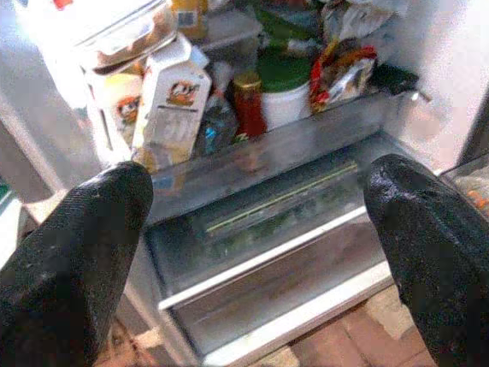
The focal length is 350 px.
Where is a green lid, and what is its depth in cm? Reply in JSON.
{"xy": [282, 73], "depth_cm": 50.2}
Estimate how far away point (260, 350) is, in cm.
66.9
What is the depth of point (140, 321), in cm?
43.7
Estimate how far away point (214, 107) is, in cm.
48.0
